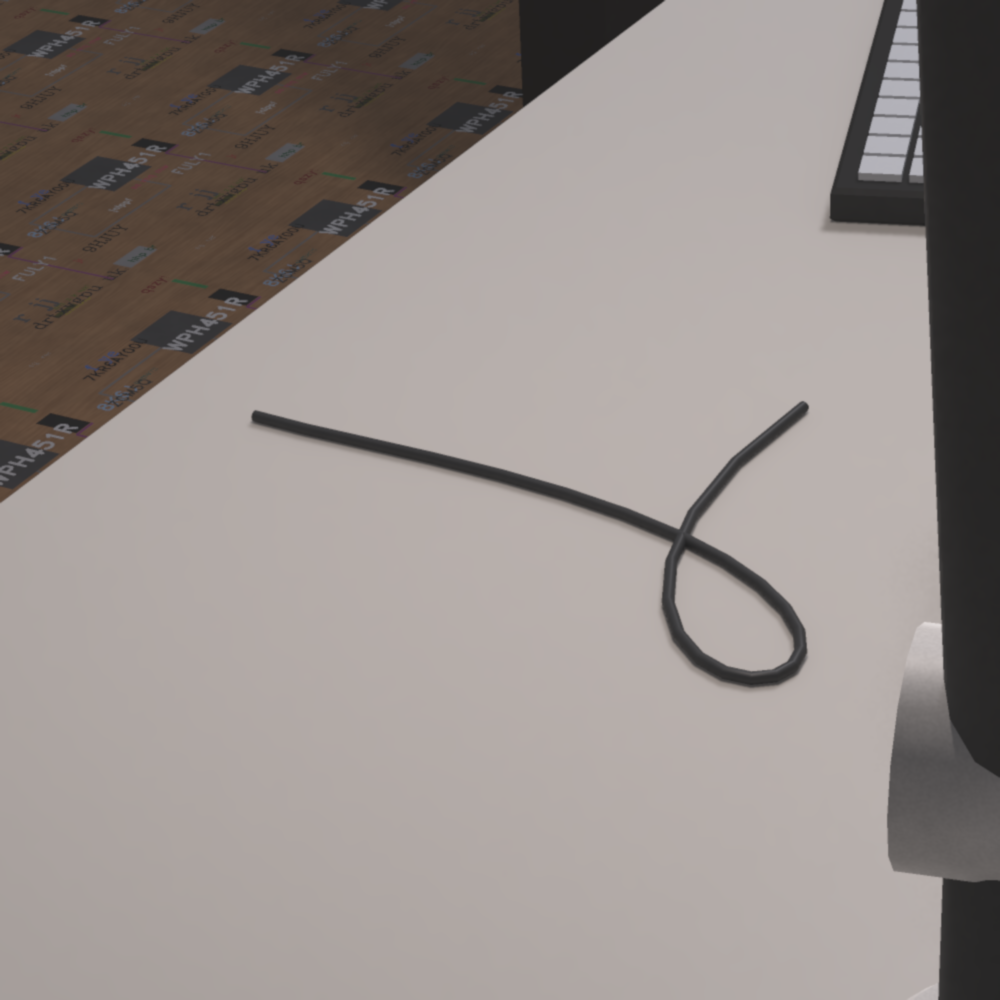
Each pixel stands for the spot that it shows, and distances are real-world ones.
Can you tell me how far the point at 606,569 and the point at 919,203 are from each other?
0.270 metres

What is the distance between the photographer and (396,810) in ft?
2.811

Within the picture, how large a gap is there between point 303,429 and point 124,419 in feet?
0.210

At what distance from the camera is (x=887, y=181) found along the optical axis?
117.4 cm

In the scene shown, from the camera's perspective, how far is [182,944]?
0.809m

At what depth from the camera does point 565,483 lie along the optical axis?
1012 millimetres

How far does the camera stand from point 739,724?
0.887 meters

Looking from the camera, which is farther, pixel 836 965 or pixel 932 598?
pixel 932 598

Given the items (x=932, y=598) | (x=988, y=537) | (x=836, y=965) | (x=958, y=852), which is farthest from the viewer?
(x=932, y=598)

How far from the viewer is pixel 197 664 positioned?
0.926 metres

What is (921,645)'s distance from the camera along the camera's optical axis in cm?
65.9

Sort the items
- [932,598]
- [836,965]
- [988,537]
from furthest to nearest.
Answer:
[932,598]
[836,965]
[988,537]

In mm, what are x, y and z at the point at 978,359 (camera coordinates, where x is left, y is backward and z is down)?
(-84, -553, -25)

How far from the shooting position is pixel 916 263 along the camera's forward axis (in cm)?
114.3

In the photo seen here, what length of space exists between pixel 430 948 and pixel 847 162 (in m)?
0.481

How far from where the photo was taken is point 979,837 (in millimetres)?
648

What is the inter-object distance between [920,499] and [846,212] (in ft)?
0.686

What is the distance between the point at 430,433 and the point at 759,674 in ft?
0.615

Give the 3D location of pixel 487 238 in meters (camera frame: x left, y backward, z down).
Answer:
(0.005, -1.177, -0.098)

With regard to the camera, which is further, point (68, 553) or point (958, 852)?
point (68, 553)

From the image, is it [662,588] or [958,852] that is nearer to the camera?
[958,852]

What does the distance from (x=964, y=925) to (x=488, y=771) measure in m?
0.223

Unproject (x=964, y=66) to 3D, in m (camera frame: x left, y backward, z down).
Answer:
(-0.075, -0.504, -0.070)
